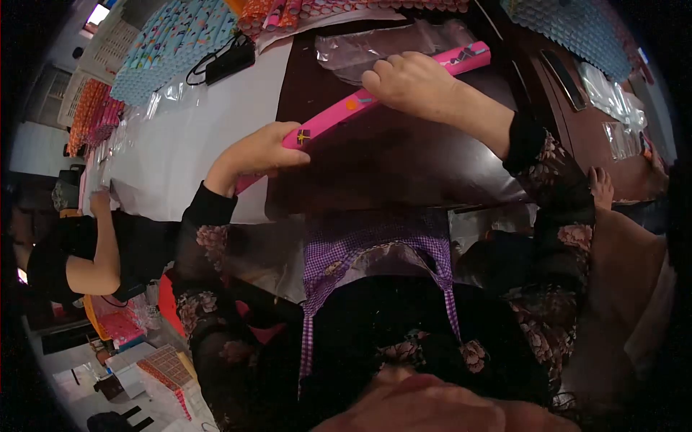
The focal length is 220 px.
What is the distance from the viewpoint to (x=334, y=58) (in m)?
0.397

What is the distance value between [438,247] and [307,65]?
1.762ft

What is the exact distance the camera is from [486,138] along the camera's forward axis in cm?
20.1

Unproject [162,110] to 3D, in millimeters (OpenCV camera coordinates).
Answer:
(-633, -368, 496)

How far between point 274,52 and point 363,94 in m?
0.397

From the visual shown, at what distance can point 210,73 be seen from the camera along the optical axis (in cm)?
45.6

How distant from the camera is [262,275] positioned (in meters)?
1.134

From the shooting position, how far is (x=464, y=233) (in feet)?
3.488

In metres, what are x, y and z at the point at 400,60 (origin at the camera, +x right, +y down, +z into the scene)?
(0.062, -0.178, 0.201)

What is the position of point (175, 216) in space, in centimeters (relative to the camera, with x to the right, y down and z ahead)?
(-39.8, -0.1, 40.7)

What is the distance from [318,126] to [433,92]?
0.479 feet

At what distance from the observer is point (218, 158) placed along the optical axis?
25.4 centimetres

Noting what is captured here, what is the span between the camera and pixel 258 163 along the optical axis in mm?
260

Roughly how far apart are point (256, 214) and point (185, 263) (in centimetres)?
21.7

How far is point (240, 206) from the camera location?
1.379 feet

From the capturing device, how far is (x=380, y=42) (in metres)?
0.388
